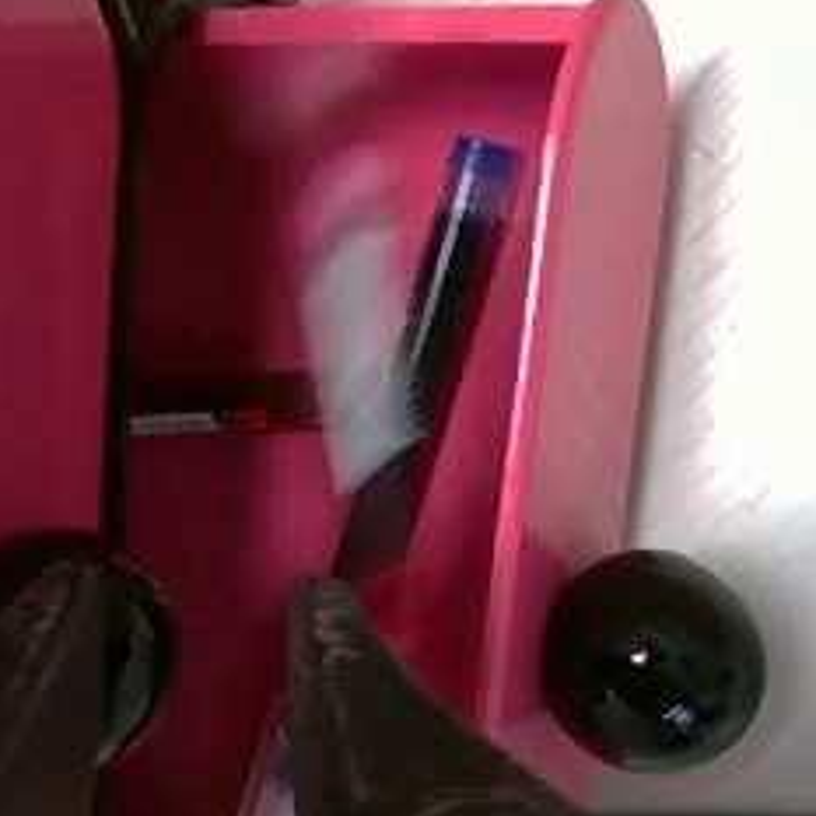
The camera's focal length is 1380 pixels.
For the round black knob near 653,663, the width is 1 inch.
